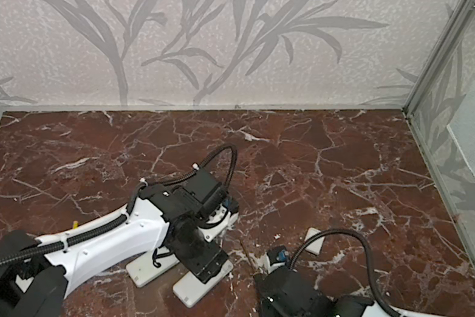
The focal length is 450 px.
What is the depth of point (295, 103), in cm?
129.4
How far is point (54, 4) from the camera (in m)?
1.041
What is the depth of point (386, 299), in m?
0.917
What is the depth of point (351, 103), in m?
1.297
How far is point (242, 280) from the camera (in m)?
0.933
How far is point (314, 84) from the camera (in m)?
1.245
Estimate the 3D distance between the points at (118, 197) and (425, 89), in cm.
86.6
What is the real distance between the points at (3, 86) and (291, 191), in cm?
81.8
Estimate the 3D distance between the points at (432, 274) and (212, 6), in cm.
76.2
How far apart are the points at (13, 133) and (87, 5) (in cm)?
40.7
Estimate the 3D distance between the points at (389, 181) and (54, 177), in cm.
82.4
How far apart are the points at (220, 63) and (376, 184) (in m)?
0.497
